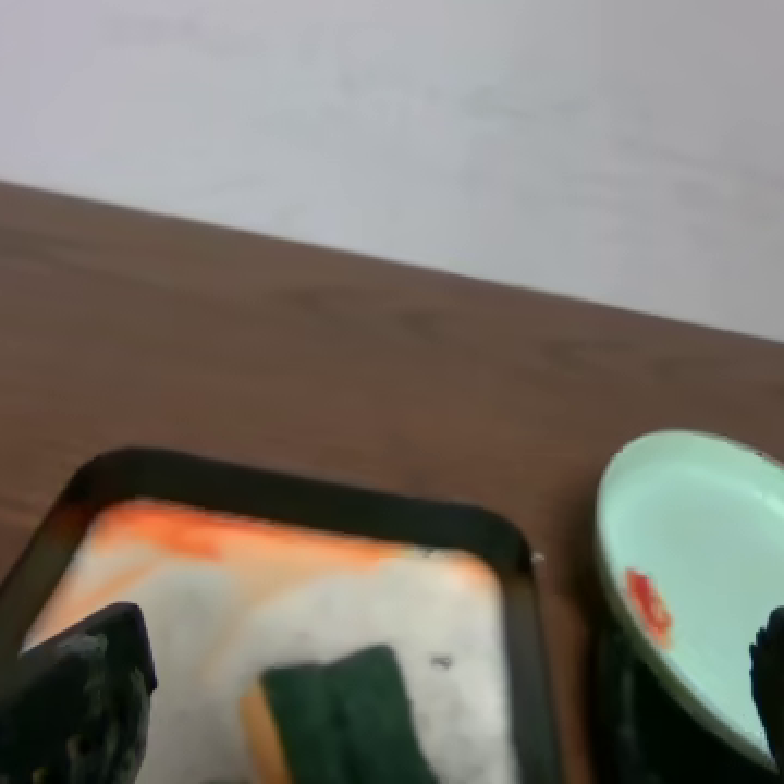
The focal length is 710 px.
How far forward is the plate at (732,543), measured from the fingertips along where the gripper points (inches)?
about 9.0 inches
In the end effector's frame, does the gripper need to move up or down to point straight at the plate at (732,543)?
down
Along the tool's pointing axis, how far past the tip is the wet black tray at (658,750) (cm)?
about 11.2 centimetres
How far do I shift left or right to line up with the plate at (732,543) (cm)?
right: 14.7 centimetres
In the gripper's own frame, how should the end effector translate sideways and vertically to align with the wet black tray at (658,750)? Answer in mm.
right: 79 millimetres, down: 170 millimetres
